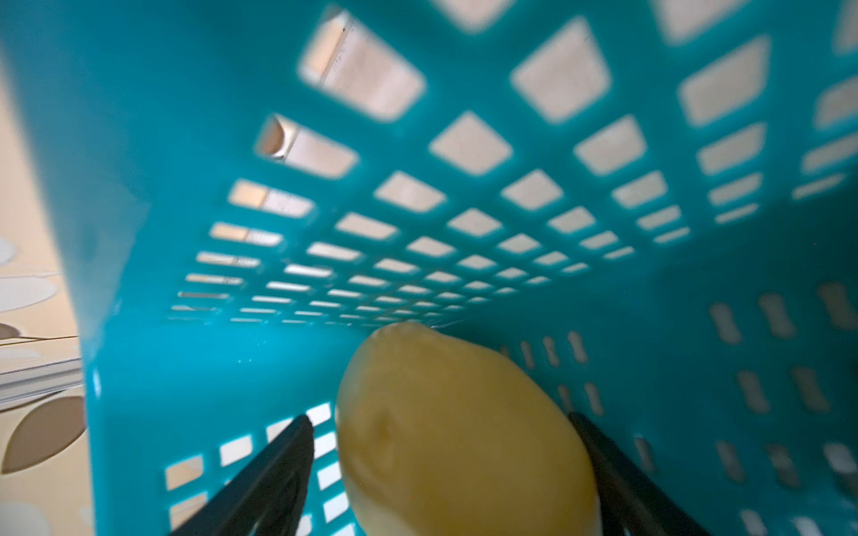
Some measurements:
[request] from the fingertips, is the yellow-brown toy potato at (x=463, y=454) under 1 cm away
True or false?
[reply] false
